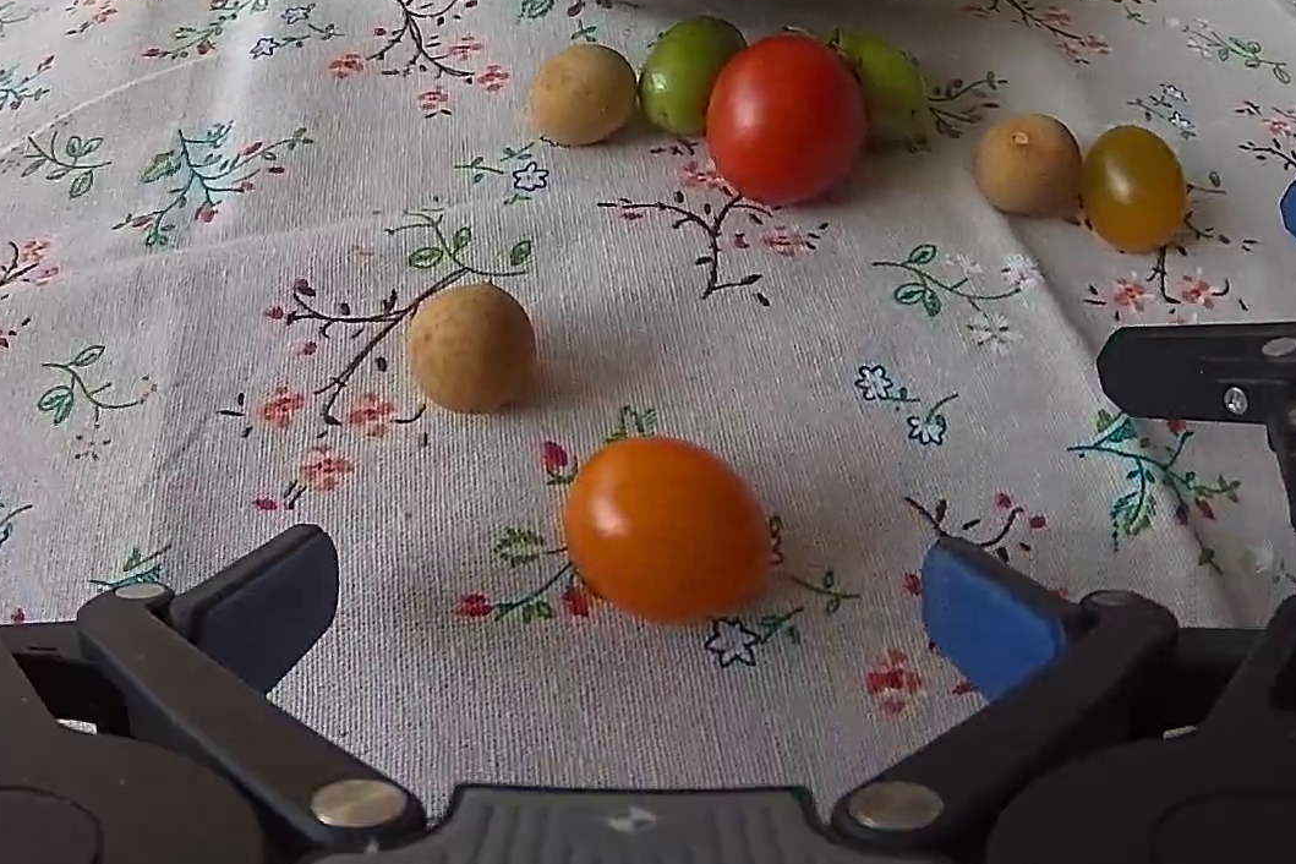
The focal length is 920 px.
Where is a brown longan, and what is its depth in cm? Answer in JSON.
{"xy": [471, 346], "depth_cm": 16.9}
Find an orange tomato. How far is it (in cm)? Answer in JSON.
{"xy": [665, 528], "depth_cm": 14.2}
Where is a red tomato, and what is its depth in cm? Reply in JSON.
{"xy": [783, 118], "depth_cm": 20.0}
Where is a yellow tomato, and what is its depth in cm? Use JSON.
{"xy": [1132, 187], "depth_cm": 19.8}
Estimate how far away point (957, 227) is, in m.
0.216
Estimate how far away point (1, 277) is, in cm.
20.5
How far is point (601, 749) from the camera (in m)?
0.140
